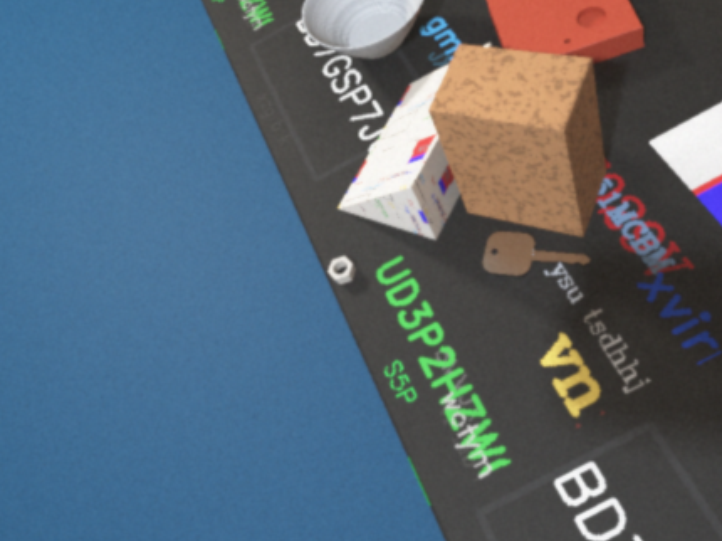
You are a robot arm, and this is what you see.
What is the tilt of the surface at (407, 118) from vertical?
Roughly 51°
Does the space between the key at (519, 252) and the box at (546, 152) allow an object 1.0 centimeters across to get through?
No
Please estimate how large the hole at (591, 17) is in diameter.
Roughly 1.7 centimeters
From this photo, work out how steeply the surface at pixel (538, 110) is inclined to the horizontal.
Roughly 0°
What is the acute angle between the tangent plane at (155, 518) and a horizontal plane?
Roughly 0°
